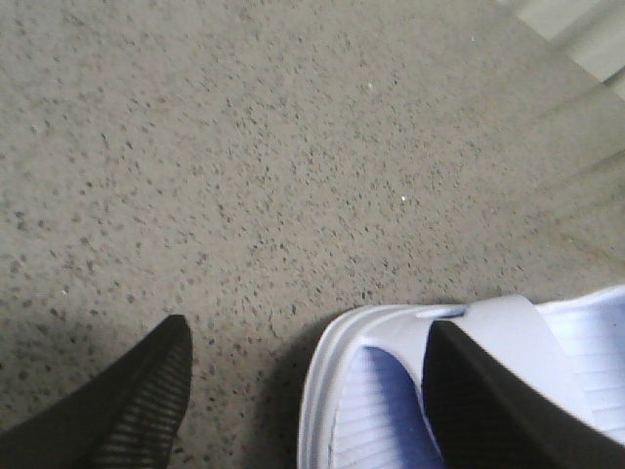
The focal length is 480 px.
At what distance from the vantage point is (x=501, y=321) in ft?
0.689

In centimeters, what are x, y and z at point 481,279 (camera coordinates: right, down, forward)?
(10.5, 4.0, 30.0)

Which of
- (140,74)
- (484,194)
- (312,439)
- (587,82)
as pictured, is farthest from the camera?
(587,82)

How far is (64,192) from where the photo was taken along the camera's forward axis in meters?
0.171

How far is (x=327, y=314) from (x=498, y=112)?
282 mm

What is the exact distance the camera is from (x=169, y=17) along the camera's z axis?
0.769 feet

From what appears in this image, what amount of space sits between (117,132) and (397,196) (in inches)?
6.24

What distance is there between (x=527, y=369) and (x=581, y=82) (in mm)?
516

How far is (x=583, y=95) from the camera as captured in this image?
1.901 ft

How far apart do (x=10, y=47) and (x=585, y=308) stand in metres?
0.289

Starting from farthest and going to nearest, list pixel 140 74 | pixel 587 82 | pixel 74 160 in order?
pixel 587 82, pixel 140 74, pixel 74 160

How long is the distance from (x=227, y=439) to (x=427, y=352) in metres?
0.091

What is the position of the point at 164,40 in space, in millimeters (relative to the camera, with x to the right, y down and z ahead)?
(-69, -81, 226)

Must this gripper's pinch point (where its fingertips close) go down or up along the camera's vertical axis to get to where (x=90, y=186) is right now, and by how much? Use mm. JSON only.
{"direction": "up", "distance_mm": 44}

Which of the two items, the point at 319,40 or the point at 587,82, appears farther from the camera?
the point at 587,82

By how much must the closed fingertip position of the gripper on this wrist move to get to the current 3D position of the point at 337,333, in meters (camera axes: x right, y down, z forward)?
(0.010, 0.014, 0.074)

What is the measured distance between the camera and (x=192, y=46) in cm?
23.5

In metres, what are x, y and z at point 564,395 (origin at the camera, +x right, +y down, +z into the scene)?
(0.103, 0.073, 0.198)

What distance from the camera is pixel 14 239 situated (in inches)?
6.12

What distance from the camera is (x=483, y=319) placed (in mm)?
208

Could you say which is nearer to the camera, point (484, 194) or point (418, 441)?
point (418, 441)

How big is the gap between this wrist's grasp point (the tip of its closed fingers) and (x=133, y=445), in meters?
0.048

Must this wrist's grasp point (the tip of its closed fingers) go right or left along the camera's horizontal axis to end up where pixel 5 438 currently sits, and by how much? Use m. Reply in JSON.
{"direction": "left", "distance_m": 0.041}

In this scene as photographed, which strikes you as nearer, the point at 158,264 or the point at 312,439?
the point at 312,439

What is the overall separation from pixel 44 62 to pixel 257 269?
0.378 ft

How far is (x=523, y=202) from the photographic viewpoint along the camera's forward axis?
0.375m

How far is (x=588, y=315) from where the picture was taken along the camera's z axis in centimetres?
25.9
